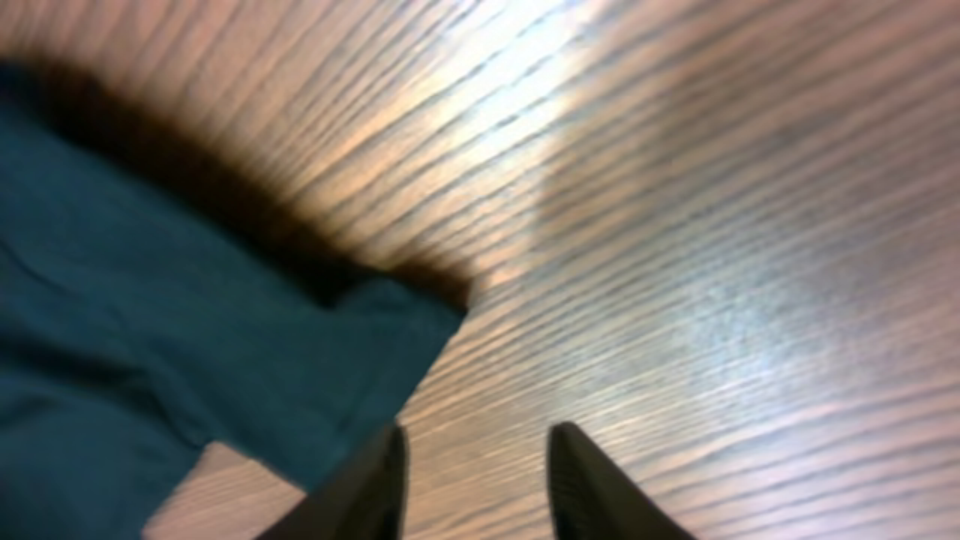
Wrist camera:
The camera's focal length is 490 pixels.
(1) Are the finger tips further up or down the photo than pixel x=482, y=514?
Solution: up
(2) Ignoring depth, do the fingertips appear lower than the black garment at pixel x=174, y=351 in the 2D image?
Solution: yes
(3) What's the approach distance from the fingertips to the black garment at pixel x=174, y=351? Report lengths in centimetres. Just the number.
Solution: 11.5
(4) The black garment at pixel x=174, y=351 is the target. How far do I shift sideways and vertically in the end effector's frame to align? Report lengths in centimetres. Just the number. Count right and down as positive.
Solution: [-14.0, 5.7]
